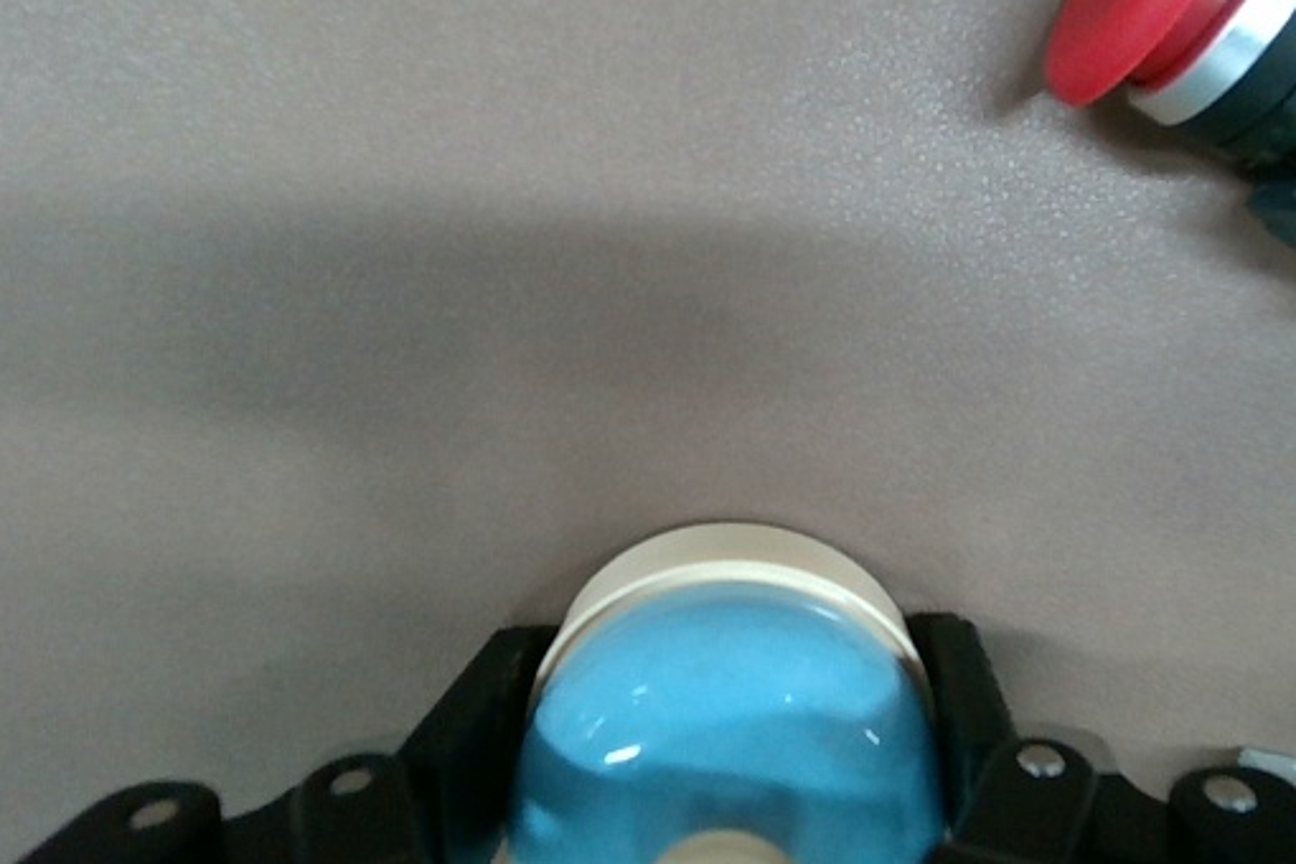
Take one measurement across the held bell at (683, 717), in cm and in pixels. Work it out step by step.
Real span ≈ 5.4 cm
Edges: (529, 717), (933, 717)
Span in pixels = 933 − 529 = 404 px
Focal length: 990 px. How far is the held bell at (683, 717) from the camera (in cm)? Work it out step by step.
Depth = focal length × real span ÷ span in pixels = 990 × 5.4 ÷ 404 = 13.2 cm
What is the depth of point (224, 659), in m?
0.15
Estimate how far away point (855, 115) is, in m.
0.14
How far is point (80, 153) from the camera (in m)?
0.14
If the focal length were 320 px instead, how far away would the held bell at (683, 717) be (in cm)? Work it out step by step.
Depth = focal length × real span ÷ span in pixels = 320 × 5.4 ÷ 404 = 4.3 cm
